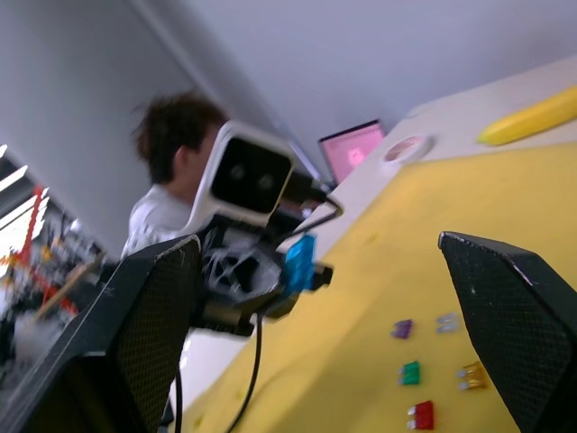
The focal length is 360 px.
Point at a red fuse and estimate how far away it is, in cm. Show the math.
Position in the image: (421, 412)
Edges: (409, 415), (433, 415)
Size in pixels = 433 − 409 = 24 px
Actual size ≈ 1.6 cm
Distance = focal length × actual size / size in pixels = 360 × 1.6 / 24 = 24.0 cm
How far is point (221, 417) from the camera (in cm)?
37.8
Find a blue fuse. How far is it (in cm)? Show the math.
Position in the image: (299, 259)
Edges: (298, 293), (299, 239)
Size in pixels = √((299 − 298)² + (293 − 239)²) = 54 px
Actual size ≈ 2.8 cm
Distance = focal length × actual size / size in pixels = 360 × 2.8 / 54 = 18.7 cm
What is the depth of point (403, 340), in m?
0.302
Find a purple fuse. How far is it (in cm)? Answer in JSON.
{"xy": [401, 329], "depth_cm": 31.1}
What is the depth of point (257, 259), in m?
0.181
